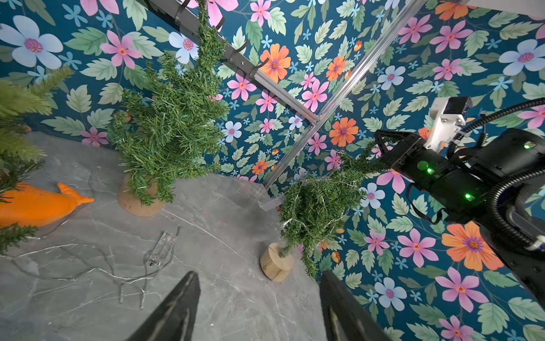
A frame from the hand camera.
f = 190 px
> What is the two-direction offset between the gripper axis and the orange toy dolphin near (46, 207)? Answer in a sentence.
The alignment correction needed for the orange toy dolphin near (46, 207) in the tool frame is 36.7 centimetres to the left and 10.8 centimetres down.
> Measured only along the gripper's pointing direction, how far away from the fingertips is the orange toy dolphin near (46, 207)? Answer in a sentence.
Measured along the approach axis, the fingertips are short of the orange toy dolphin near (46, 207) by 19.9 centimetres.
